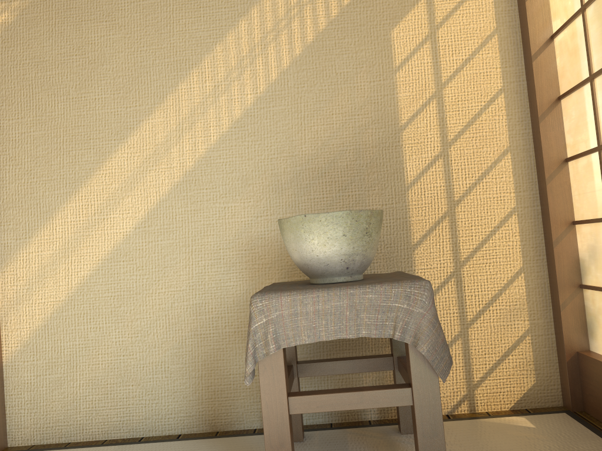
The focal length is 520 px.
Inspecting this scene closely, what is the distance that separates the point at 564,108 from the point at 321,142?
97 cm

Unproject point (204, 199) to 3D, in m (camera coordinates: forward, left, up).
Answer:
(2.21, 0.41, 0.11)

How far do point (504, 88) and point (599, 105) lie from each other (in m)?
0.44

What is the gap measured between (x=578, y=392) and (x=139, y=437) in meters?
1.78

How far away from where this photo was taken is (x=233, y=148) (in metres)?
2.22

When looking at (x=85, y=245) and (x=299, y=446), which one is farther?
(x=85, y=245)

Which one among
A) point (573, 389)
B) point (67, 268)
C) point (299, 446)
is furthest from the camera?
point (67, 268)

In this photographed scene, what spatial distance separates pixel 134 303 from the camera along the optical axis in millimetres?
2210

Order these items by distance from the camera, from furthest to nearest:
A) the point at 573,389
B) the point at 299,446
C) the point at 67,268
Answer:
the point at 67,268
the point at 573,389
the point at 299,446

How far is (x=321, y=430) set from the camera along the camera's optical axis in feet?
6.70

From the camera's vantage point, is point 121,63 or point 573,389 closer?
point 573,389

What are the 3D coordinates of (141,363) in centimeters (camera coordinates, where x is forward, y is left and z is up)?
(220, 67, -58)

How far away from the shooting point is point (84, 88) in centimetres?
226

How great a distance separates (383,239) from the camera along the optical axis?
85.3 inches

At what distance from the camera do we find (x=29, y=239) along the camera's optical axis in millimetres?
2246

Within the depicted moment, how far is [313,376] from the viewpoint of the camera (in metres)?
1.96

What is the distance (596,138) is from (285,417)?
4.68 feet

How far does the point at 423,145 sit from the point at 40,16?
5.77 feet

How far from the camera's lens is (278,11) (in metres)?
2.23

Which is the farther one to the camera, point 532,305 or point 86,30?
point 86,30

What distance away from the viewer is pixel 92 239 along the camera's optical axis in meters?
2.23

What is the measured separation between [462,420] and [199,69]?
1790mm

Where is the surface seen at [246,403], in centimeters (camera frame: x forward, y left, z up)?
(216, 23, -74)
